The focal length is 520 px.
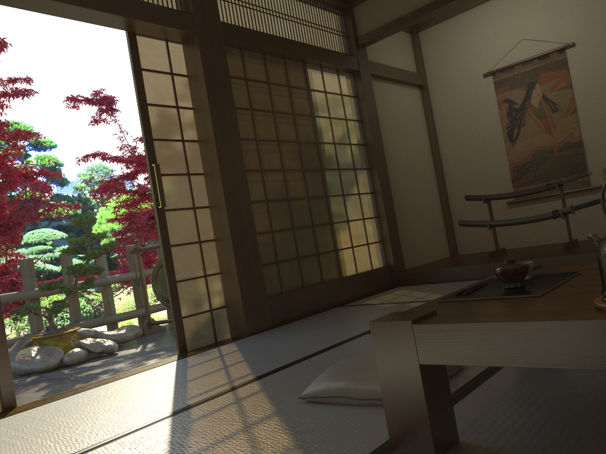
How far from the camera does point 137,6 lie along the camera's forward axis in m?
3.47

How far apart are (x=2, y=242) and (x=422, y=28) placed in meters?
5.38

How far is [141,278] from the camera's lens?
19.0 feet

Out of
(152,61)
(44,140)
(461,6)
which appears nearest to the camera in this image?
(152,61)

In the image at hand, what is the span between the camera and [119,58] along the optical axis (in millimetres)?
10061

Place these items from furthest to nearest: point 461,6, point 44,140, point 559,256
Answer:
point 44,140 → point 461,6 → point 559,256

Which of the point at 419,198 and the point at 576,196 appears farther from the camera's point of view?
the point at 419,198

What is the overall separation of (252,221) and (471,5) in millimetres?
3869

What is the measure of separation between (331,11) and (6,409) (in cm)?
441

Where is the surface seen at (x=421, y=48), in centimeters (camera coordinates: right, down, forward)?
(145, -218, 642)

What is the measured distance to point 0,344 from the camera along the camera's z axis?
9.03 feet

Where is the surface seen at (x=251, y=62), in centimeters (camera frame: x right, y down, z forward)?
(-43, -135, 432)

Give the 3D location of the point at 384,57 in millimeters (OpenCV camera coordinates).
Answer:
(920, -1909, 5888)

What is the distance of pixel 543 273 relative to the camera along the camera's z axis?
181 cm

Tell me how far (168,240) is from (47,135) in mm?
6852

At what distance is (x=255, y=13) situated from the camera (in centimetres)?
444

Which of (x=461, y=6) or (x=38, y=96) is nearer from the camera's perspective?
(x=461, y=6)

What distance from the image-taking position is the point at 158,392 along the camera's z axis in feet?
8.18

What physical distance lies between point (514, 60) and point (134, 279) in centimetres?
493

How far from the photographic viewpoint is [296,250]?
14.4 ft

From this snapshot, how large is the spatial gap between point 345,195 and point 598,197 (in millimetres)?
2593

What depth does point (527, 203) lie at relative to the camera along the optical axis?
18.9 feet

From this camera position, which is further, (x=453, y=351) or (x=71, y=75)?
(x=71, y=75)
